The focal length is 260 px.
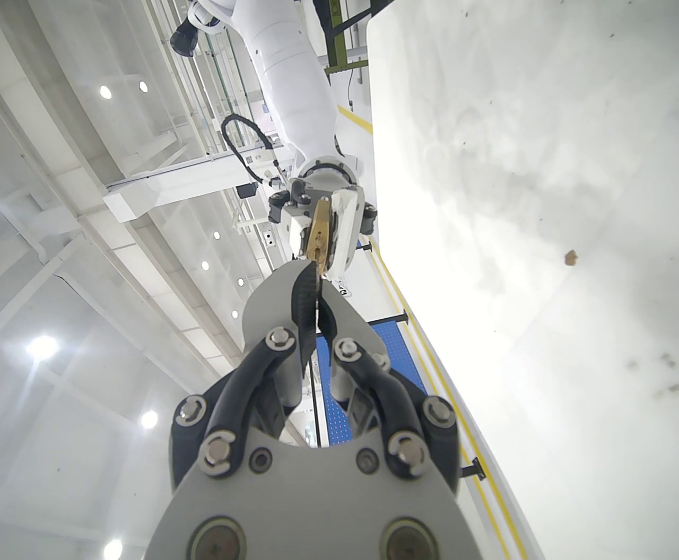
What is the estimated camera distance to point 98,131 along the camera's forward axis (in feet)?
11.42

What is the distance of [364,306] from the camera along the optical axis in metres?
2.95

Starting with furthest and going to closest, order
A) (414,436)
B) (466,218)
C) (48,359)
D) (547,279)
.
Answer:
(48,359)
(466,218)
(547,279)
(414,436)

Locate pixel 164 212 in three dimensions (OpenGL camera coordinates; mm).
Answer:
(-2528, 1139, -4026)

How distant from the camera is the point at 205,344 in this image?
4.55 meters

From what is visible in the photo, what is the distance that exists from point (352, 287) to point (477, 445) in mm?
1994

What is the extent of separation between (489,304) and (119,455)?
4235 mm

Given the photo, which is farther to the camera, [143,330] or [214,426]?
[143,330]

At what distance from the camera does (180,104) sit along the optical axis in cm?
429.1

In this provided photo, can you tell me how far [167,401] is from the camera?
3718 mm

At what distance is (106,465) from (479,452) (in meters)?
3.85

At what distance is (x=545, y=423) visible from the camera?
255 mm

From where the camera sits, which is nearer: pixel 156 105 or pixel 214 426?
pixel 214 426

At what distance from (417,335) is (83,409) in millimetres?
3700

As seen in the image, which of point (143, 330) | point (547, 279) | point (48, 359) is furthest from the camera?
point (143, 330)

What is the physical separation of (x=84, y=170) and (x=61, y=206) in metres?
0.51

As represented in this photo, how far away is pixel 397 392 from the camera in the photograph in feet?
0.25

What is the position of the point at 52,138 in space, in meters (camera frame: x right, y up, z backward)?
(-2.992, 1.609, -2.539)

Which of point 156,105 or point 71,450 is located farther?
point 156,105

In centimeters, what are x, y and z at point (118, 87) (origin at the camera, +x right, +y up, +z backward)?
(-307.7, 295.7, -353.9)

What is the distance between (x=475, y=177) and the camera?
0.30m

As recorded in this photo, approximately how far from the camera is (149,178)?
339.9 cm

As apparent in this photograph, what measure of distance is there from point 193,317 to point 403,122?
14.602 ft
